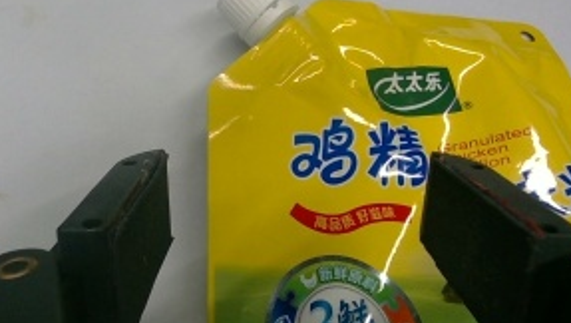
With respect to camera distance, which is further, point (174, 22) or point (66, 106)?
point (174, 22)

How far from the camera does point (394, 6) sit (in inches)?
7.40

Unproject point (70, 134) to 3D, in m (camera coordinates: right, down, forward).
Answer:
(-0.072, -0.009, 0.139)

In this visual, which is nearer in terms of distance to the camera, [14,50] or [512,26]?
[14,50]

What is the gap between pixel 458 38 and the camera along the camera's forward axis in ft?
0.55

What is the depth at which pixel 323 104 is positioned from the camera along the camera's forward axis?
0.14 metres

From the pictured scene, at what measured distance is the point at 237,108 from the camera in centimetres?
13.7

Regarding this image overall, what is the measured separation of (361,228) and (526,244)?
0.06m

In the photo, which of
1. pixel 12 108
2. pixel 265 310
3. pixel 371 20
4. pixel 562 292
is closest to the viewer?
pixel 562 292

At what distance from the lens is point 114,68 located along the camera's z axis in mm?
151

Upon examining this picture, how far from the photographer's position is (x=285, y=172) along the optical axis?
0.13m

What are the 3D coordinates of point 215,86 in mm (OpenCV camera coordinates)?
(-23, -24, 139)

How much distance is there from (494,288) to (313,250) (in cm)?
5.6

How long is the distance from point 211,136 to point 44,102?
2.41 inches

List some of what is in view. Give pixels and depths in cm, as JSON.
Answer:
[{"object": "pouch", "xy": [351, 166], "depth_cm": 13.9}]

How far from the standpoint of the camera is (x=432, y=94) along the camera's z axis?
0.16 meters

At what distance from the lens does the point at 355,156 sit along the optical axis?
14.0 centimetres
